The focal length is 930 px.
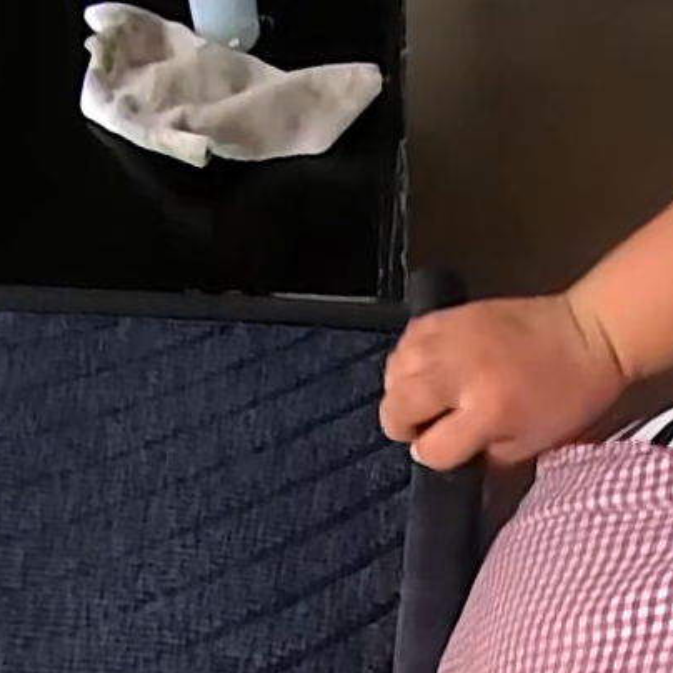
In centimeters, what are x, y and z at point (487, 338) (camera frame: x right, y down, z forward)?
(8.0, 0.3, 50.3)

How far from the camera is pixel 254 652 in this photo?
1.538 feet

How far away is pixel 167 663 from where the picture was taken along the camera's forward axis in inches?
18.33

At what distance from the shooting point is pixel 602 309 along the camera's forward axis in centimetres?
49.4

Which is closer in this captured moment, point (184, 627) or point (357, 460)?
point (184, 627)

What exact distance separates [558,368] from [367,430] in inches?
4.86

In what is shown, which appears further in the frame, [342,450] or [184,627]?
[342,450]

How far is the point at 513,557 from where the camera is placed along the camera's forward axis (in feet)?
0.898

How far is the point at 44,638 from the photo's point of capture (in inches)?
18.92

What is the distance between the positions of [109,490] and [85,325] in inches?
4.97

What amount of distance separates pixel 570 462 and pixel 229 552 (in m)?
0.269

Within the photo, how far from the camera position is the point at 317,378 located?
1.893 ft

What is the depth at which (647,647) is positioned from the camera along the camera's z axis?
210mm

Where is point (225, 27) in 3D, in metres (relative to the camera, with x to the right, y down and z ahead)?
(-0.085, -0.232, 0.755)

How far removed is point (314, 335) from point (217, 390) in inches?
2.89

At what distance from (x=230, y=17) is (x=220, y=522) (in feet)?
1.357

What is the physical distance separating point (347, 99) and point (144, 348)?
239 mm

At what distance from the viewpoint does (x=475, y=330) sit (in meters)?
0.508

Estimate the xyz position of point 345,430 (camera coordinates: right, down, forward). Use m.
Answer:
(0.005, 0.058, 0.555)

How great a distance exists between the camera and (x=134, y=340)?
1.982 feet
